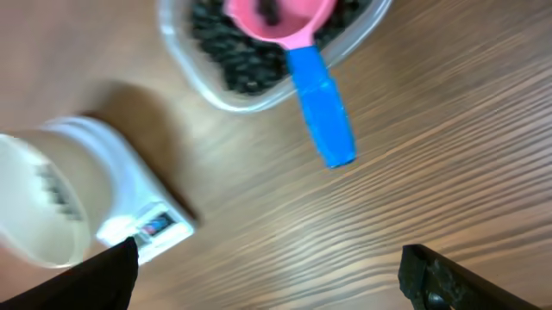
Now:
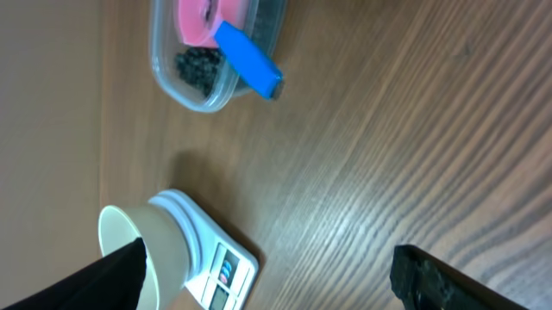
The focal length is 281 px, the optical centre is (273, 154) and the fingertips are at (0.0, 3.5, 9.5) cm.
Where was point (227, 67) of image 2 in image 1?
[288, 87]
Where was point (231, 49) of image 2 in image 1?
[314, 107]
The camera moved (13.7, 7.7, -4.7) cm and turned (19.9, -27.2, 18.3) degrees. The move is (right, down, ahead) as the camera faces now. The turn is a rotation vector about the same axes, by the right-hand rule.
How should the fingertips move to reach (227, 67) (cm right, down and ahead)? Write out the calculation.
Match in image 1: (288, 87)
Lens distortion: small
Corrected for the turn = (288, 87) rotated by (-19.9, 27.2, -18.3) degrees = (424, 159)
Parallax in x = 424 - 227 = 197 px
Pixels from centre = 424 - 273 = 151 px
Depth = (focal length * move right - pixels from centre * move ahead) / parallax = (281 * 13.7 - 151 * (-4.7)) / 197 = (3849.7 - (-709.7)) / 197 = 4559.4 / 197 = 23.1 cm
Right of the camera = (x - centre x) * depth / focal length = (227 - 273) * 23.1 / 281 = -3.8 cm
Down from the camera = (y - centre y) * depth / focal length = (67 - 154) * 23.1 / 281 = -7.2 cm
From the fingertips = (right, down, depth) - fingertips = (-3.8, -7.2, 23.1) - (0.0, 3.5, 9.5) = (-3.8, -10.7, 13.6) cm
Is that point where the fingertips would close? no
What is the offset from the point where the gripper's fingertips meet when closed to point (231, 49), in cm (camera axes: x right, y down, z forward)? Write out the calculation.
Match in image 1: (314, 107)
Lens distortion: small
Corrected for the turn = (314, 107) rotated by (-19.9, 27.2, -18.3) degrees = (466, 169)
Parallax in x = 466 - 231 = 235 px
Pixels from centre = 466 - 273 = 193 px
Depth = (focal length * move right - pixels from centre * move ahead) / parallax = (281 * 13.7 - 193 * (-4.7)) / 235 = (3849.7 - (-907.1)) / 235 = 4756.8 / 235 = 20.2 cm
Right of the camera = (x - centre x) * depth / focal length = (231 - 273) * 20.2 / 281 = -3.0 cm
Down from the camera = (y - centre y) * depth / focal length = (49 - 154) * 20.2 / 281 = -7.5 cm
From the fingertips = (right, down, depth) - fingertips = (-3.0, -7.5, 20.2) - (0.0, 3.5, 9.5) = (-3.0, -11.0, 10.7) cm
Is that point where the fingertips would close? no
